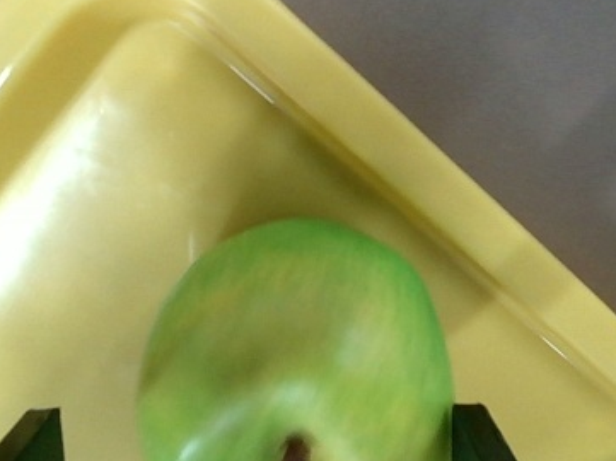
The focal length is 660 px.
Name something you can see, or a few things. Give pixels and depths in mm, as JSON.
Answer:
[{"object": "apple", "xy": [296, 437], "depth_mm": 143}]

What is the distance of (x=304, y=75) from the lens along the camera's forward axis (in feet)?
0.492

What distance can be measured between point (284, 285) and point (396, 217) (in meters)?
0.059

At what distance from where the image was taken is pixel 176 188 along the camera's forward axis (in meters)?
0.191

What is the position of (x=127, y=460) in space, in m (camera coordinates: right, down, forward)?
(-0.064, 0.081, 0.239)

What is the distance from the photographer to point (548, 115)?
0.613 feet

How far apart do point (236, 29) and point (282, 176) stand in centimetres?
5.3

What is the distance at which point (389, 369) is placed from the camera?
0.144 m

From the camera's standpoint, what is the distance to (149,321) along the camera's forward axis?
0.697 feet

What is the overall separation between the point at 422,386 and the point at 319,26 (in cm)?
9.5

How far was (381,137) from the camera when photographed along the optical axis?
0.157 meters

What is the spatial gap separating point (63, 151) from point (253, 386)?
92 millimetres

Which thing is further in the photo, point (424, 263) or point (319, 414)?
point (424, 263)

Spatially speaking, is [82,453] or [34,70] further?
[82,453]

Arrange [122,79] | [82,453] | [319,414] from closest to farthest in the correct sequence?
[319,414]
[122,79]
[82,453]

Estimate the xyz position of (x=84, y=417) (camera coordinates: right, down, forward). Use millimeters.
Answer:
(-77, 64, 230)

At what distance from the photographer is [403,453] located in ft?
0.474

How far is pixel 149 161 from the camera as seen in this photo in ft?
0.613
